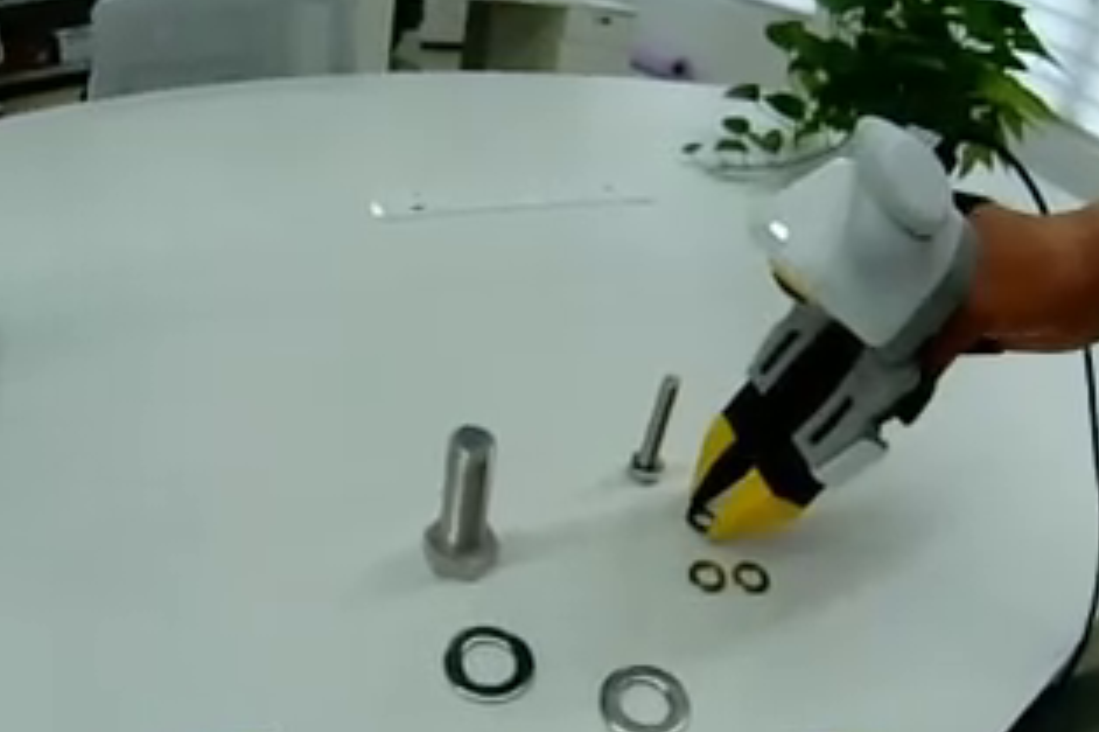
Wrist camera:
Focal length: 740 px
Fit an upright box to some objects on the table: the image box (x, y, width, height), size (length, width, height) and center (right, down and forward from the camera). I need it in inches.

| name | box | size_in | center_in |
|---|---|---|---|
| silver metal bolt | [424, 424, 73, 157] | [1.1, 0.7, 2.6] | [-1.4, 2.4, 11.8] |

